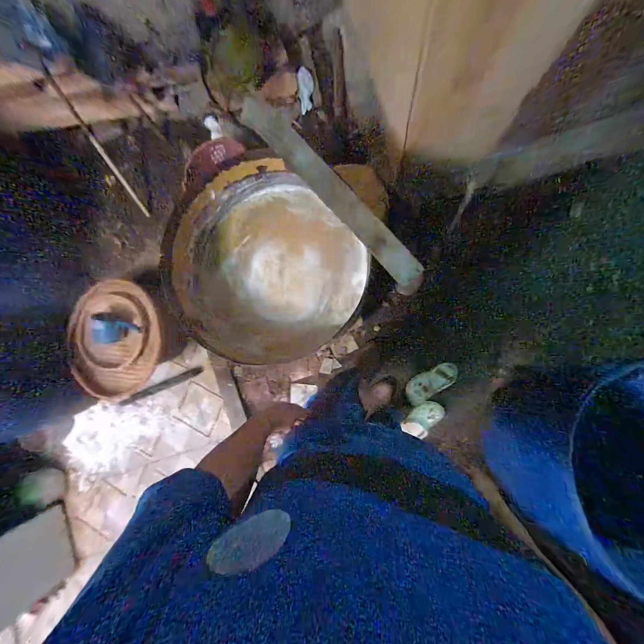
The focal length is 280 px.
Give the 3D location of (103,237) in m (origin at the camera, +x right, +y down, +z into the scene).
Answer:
(-1.079, -0.417, 1.375)

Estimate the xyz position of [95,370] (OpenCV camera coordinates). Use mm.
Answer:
(-1143, 248, 1410)

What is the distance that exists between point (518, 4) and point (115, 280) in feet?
5.810

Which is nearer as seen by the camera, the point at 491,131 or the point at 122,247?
the point at 491,131

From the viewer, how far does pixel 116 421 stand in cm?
182.3

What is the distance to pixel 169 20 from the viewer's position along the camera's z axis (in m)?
1.142

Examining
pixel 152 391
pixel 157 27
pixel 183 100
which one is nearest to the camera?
pixel 157 27

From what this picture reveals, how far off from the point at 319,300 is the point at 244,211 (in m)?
0.390

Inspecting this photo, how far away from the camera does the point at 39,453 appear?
159.6 centimetres

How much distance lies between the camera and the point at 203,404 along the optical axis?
168.5 centimetres

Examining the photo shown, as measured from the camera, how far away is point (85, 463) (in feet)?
5.430

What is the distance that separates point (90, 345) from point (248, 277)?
1.032 meters

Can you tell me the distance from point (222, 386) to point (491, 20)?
1.679m

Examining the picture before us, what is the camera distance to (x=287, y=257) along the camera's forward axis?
0.953 m

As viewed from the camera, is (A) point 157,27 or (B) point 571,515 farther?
(A) point 157,27

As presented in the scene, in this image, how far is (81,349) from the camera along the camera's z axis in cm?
139.9

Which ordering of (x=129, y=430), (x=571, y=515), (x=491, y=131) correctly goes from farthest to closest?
(x=129, y=430), (x=491, y=131), (x=571, y=515)

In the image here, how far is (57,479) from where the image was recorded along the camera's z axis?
5.553 ft

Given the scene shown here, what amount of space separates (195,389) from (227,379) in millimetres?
351

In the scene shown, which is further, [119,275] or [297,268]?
[119,275]

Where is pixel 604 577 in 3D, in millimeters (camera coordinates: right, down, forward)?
(605, 546, 596)

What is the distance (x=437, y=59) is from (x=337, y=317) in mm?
941

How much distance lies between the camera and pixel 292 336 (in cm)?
96.8
